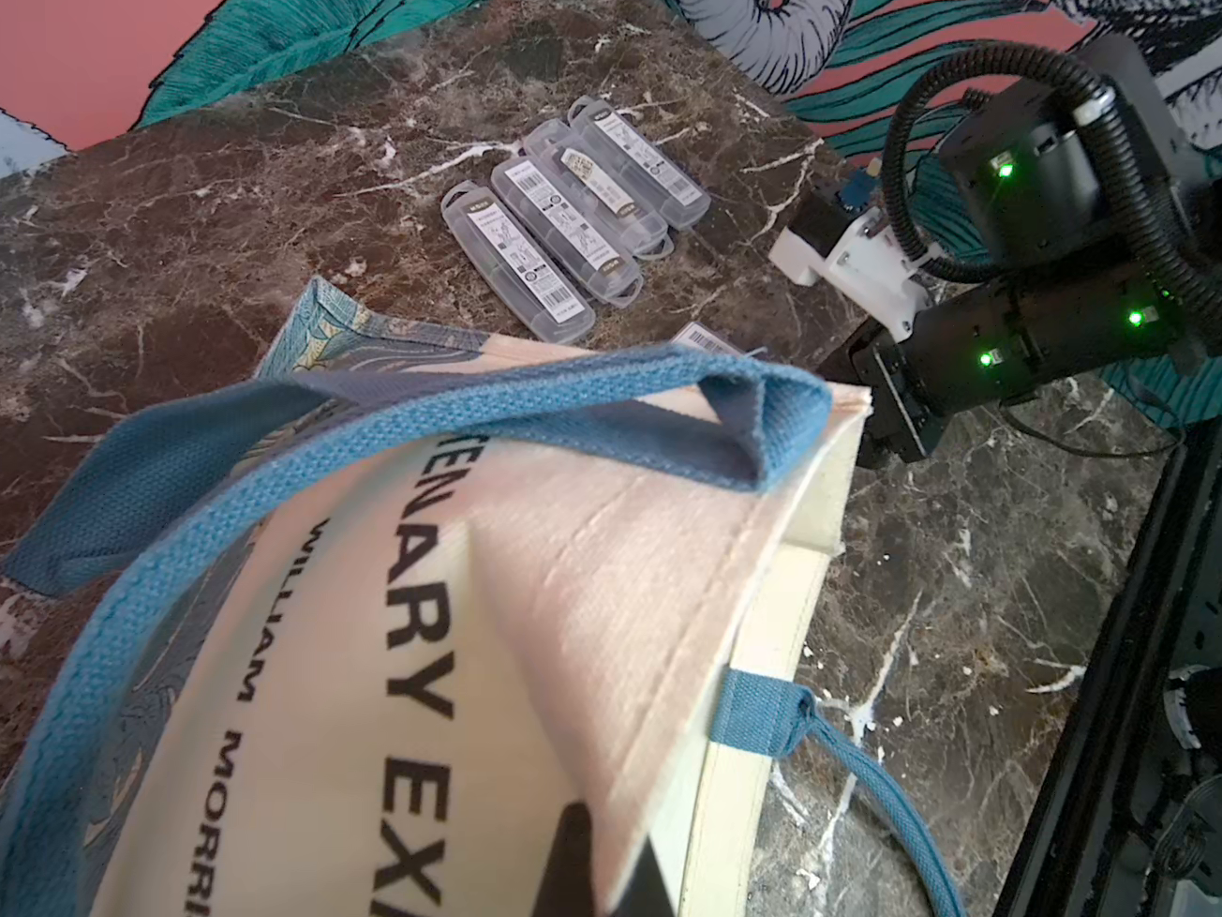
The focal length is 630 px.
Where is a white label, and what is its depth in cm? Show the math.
Pixel: (495, 222)
Opposite edges: (483, 209), (573, 316)
Size in the image = √((573 - 483)² + (316 - 209)²) = 140 px
Real size ≈ 10.0 cm
Distance = focal length · real size / size in the image = 630 · 10.0 / 140 = 45.0 cm
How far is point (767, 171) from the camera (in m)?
0.597
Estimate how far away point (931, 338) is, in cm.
31.7
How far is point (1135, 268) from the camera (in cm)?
24.8
